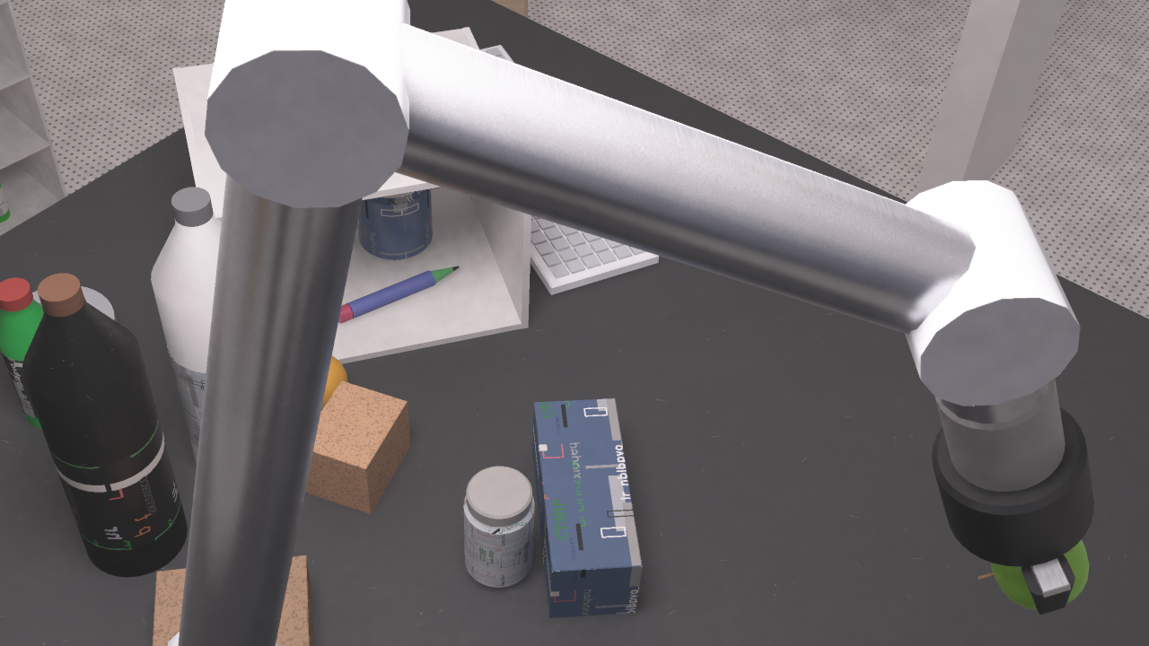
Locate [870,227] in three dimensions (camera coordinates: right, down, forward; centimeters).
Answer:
(13.5, -4.4, 62.4)

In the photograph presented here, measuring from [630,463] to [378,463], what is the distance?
9.55 inches

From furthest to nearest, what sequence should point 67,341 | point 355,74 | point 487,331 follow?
point 487,331
point 67,341
point 355,74

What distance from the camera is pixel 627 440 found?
1.32 m

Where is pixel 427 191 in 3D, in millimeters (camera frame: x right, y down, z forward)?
(-155, -138, 1436)

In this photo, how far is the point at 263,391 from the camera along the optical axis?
2.113ft

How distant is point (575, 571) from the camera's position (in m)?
1.13

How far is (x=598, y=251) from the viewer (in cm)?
148.8

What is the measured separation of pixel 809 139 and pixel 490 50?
1410 millimetres

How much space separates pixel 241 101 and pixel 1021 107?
2.60 metres

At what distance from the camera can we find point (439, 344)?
140.1cm

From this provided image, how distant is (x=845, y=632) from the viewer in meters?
1.18

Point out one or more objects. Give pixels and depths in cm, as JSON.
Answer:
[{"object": "jar", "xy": [498, 527], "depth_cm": 113.7}, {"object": "marker", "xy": [392, 293], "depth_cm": 141.9}]

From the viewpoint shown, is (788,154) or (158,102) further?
(158,102)

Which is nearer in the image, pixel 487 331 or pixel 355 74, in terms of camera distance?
pixel 355 74

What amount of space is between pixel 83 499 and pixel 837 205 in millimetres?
745

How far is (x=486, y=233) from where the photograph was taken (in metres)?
1.51

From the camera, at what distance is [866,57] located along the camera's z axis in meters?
3.24
